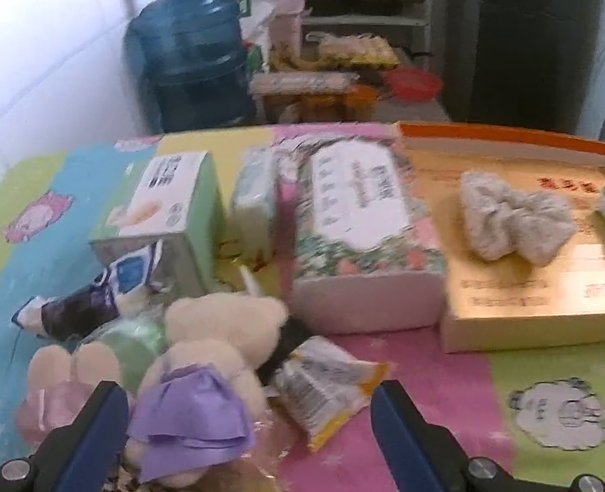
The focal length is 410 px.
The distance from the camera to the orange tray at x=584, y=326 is 20.9 centimeters.
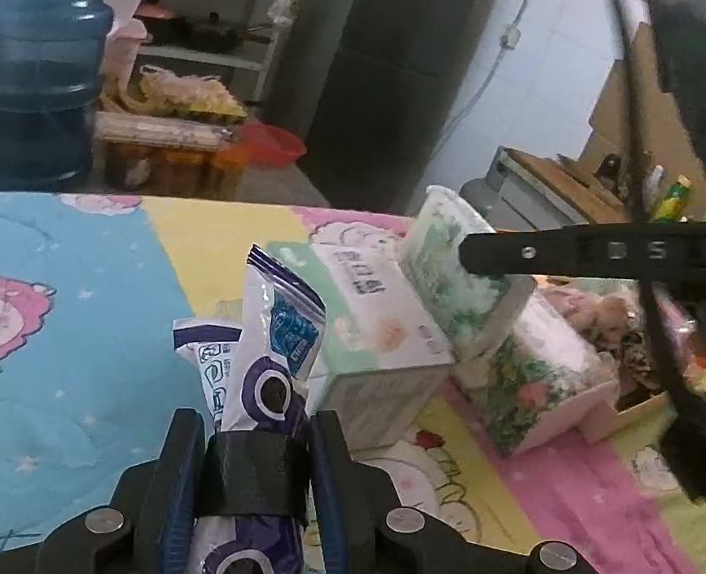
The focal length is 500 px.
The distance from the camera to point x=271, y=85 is 225.1 centimeters.
